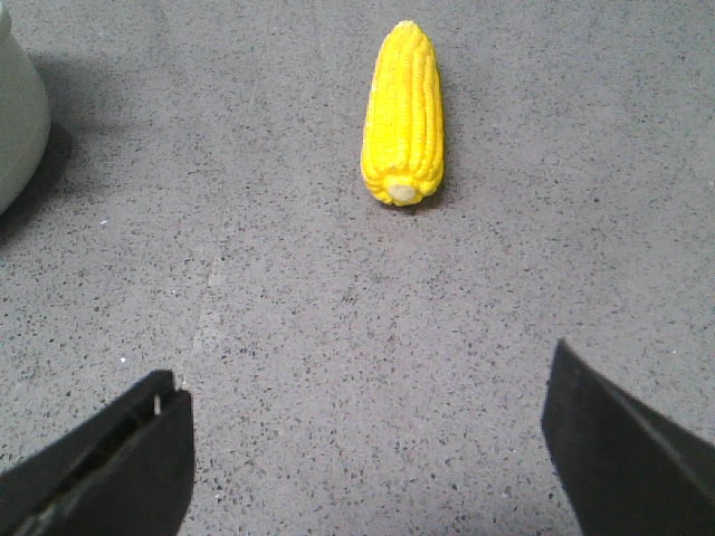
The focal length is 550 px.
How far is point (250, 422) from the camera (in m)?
0.274
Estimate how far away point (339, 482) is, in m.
0.254
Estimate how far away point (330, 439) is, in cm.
26.6
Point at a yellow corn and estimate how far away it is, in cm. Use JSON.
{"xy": [403, 136], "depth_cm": 32.9}
